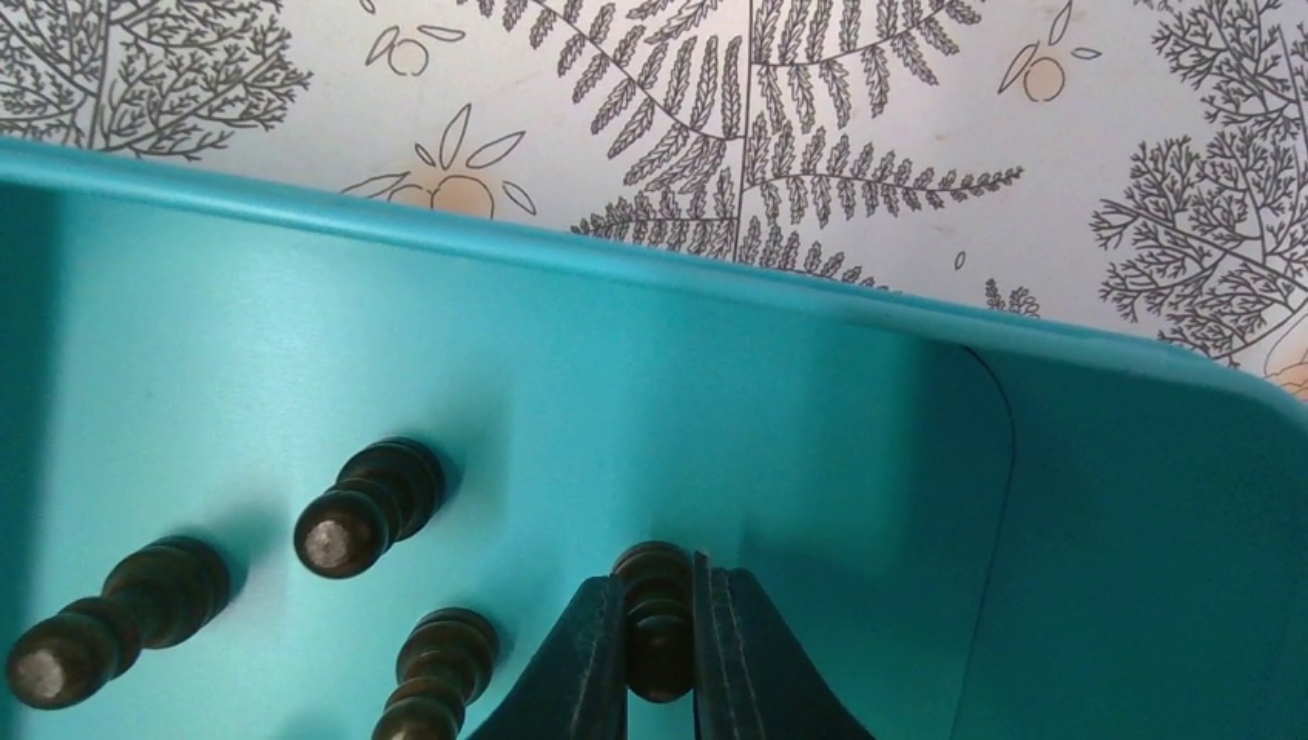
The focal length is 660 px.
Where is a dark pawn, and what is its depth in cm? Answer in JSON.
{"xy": [383, 500], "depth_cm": 8.9}
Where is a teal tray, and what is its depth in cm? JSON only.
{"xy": [1001, 489], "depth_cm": 11.6}
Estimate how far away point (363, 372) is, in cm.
10.6
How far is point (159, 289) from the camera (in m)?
0.102
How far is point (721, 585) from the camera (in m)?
0.085
